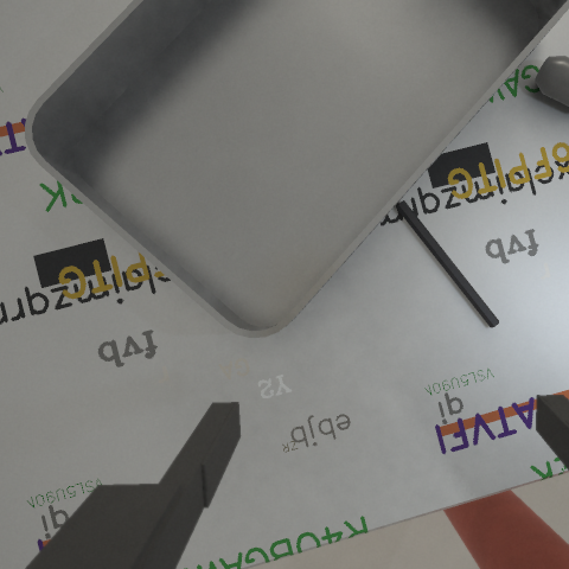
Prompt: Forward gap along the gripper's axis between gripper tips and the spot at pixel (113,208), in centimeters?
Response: around 13.5 cm

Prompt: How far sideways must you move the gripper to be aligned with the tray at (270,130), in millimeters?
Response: 53 mm to the left

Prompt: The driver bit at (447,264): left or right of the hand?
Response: right

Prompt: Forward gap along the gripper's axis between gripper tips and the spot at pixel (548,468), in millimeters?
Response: around 131 mm

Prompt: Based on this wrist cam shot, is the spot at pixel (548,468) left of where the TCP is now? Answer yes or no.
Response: no

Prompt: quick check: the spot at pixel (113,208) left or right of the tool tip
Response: left

